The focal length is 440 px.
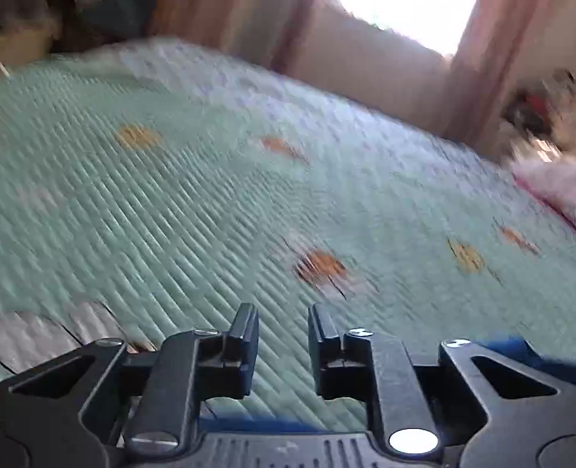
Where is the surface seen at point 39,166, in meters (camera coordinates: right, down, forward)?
(-0.309, -0.081, 0.486)

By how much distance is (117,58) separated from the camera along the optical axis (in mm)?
1083

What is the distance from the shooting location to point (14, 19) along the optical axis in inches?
64.49

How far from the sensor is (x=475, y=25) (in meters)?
2.293

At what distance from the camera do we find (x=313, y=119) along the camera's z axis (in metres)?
1.247

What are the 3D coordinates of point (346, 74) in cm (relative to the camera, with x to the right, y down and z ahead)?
(35.0, -94.9, 251.1)

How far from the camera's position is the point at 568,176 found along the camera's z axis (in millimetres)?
1518

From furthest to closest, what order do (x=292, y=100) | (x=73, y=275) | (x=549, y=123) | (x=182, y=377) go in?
1. (x=549, y=123)
2. (x=292, y=100)
3. (x=73, y=275)
4. (x=182, y=377)

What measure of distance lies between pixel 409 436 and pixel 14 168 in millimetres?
541

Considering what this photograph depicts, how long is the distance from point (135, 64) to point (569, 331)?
46.49 inches

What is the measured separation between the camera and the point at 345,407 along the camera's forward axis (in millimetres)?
342

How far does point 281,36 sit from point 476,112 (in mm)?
1265

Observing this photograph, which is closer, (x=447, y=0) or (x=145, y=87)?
(x=145, y=87)

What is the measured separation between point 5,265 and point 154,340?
0.490 ft

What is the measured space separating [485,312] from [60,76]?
2.928ft

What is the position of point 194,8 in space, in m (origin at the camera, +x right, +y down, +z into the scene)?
(-0.518, -1.234, 2.176)

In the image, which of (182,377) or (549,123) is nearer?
(182,377)

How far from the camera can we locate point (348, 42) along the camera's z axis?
2.432 m

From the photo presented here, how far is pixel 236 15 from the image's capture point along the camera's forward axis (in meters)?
2.188

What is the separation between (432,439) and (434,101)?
2.751 m

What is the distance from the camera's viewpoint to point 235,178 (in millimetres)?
671

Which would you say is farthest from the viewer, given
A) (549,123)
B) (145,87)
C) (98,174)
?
(549,123)
